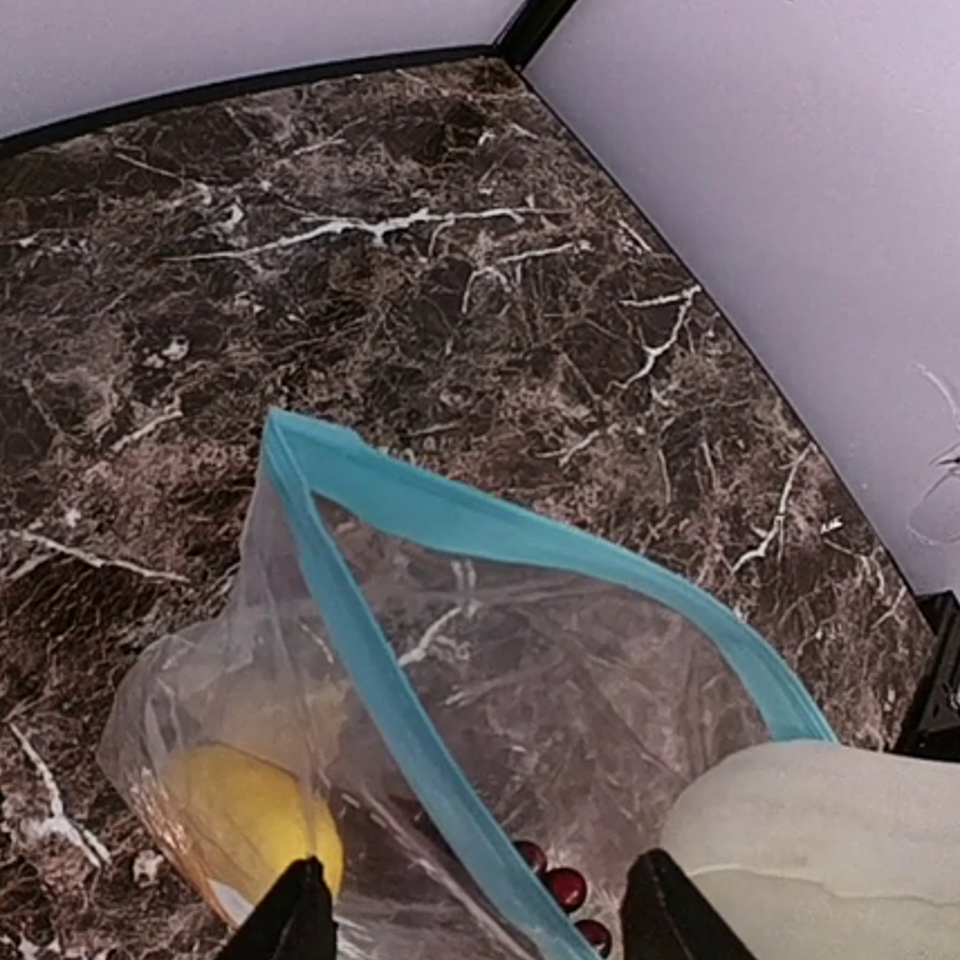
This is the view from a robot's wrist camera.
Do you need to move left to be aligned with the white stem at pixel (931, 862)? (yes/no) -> No
